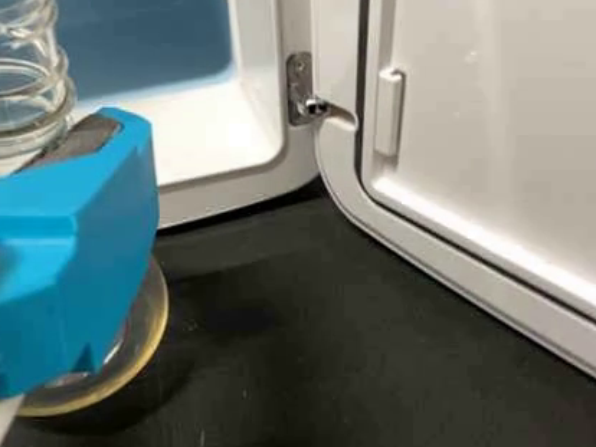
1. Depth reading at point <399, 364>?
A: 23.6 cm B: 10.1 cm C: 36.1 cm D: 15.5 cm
A
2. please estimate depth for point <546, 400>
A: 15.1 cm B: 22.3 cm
B
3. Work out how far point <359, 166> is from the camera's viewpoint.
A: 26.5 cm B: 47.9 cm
A
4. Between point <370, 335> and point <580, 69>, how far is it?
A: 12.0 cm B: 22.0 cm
A
